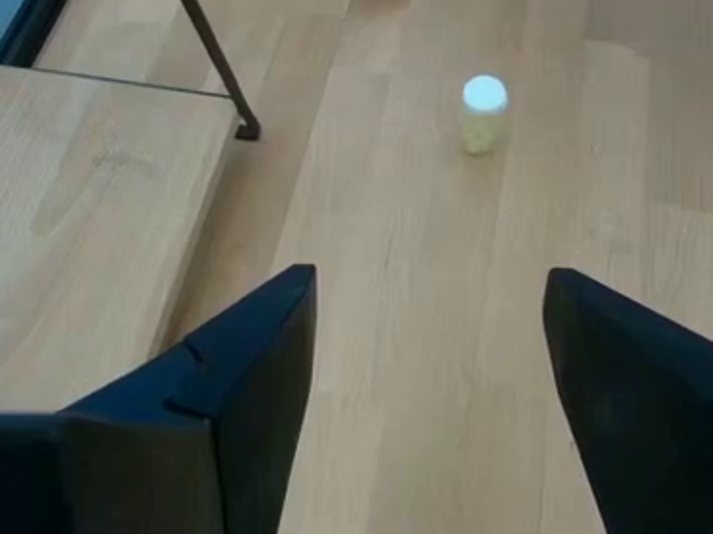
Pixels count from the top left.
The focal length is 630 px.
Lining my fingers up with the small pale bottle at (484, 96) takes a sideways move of 5.6 centimeters right.
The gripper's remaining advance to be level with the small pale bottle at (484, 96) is 29.3 centimeters.
